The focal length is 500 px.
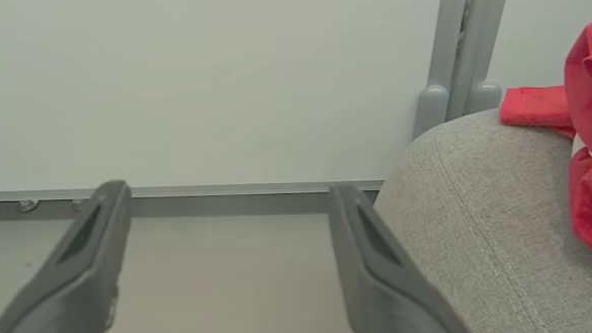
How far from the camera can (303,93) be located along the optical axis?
2.370ft

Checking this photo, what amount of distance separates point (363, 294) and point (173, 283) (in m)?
0.69

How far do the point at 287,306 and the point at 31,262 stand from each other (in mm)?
431

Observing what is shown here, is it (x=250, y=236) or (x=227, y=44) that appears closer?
(x=227, y=44)

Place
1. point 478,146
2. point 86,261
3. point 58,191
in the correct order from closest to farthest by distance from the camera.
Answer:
point 86,261
point 478,146
point 58,191

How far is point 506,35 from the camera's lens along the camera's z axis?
703mm

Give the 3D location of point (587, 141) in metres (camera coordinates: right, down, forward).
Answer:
(0.148, -0.012, 0.280)

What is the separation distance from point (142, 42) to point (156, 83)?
2.44 inches

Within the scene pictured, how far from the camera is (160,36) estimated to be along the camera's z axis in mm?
662

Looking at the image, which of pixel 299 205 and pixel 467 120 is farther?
pixel 299 205

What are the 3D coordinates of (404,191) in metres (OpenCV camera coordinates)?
(0.088, 0.021, 0.432)

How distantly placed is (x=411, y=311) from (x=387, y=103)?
2.230ft

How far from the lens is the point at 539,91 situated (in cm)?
44.8

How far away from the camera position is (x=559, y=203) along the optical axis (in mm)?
333

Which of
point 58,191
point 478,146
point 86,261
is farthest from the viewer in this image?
point 58,191

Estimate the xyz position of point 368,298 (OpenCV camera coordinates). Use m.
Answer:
(0.012, 0.022, 0.085)

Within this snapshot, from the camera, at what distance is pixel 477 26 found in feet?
2.27

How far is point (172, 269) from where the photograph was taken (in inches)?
29.70

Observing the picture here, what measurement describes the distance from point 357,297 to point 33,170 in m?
0.80

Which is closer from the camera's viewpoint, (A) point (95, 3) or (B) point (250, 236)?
(A) point (95, 3)

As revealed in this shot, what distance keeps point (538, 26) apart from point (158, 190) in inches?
23.05

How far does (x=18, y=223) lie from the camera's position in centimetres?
84.1

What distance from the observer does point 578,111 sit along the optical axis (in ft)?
0.95
